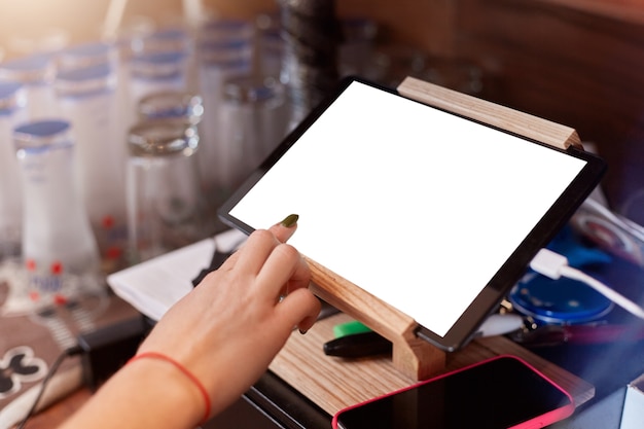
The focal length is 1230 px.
1. Going by actual dimensions, which is the bigger object here, the glass tumbler at (163, 188) or the tablet at (417, 202)?
the tablet
2. What is the maximum extent of the red bracelet at (182, 370)? (in millimeters) A rough figure will do.
55 mm
3. Would you say the red bracelet at (182, 370) or the glass tumbler at (163, 188) is farther from the camera?
the glass tumbler
4. Judging by the image, how wide do you think the glass tumbler at (163, 188) is? (in millimeters) A rough figure will do.
80 mm
